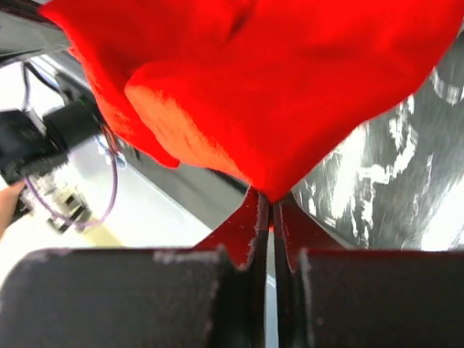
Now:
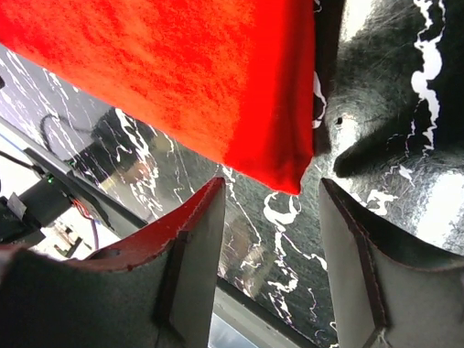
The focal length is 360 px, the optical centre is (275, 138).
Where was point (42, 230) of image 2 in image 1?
[68, 155]
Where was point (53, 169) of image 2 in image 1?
[86, 92]
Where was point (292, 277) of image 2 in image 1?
[405, 152]
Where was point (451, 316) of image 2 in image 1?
on the gripper
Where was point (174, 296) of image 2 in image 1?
on the gripper
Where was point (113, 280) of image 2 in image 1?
on the gripper
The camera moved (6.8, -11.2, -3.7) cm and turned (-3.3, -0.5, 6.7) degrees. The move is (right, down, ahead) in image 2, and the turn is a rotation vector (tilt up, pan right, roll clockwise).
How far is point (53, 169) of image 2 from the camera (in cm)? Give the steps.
Same point in image 1: (86, 92)
Lens distortion: small
Corrected for the turn = (86, 92) rotated by (3.3, 0.5, -6.7) degrees = (83, 93)
Parallax in y = 93 - 169 = -76 px
Pixels from centre = 93 - 138 = -45 px
Depth = (focal length * move down - pixels from centre * move ahead) / parallax = (360 * (-11.2) - (-45) * (-3.7)) / (-76) = (-4032 - 166.5) / (-76) = -4198.5 / (-76) = 55.2 cm
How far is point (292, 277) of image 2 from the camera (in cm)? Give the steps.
Same point in image 1: (405, 152)
Lens distortion: small
Corrected for the turn = (405, 152) rotated by (3.3, 0.5, -6.7) degrees = (408, 116)
Parallax in y = 116 - 277 = -161 px
Pixels from centre = 116 - 138 = -22 px
Depth = (focal length * move down - pixels from centre * move ahead) / parallax = (360 * (-11.2) - (-22) * (-3.7)) / (-161) = (-4032 - 81.4) / (-161) = -4113.4 / (-161) = 25.5 cm
